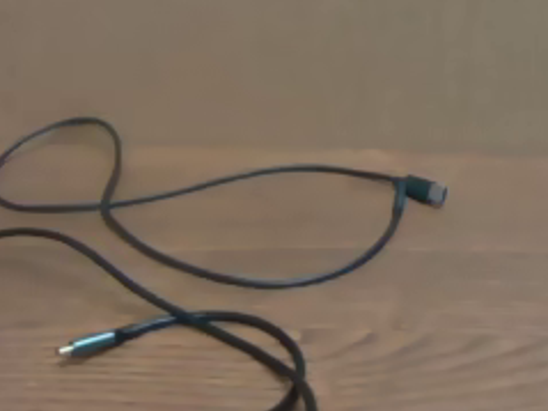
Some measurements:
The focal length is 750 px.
[INFO] viewer distance to pixel (x=152, y=129): 67.2 centimeters
[INFO] spatial distance pixel (x=51, y=389) to pixel (x=510, y=301): 24.6 centimeters
[INFO] pixel (x=168, y=194) z distance from camera: 58.1 centimeters
[INFO] depth to pixel (x=445, y=361): 37.3 centimeters
[INFO] sensor-to-pixel (x=124, y=1) distance: 62.8 centimeters
[INFO] pixel (x=436, y=315) depth from viewpoint: 40.8 centimeters
[INFO] estimated depth of pixel (x=510, y=301): 41.1 centimeters
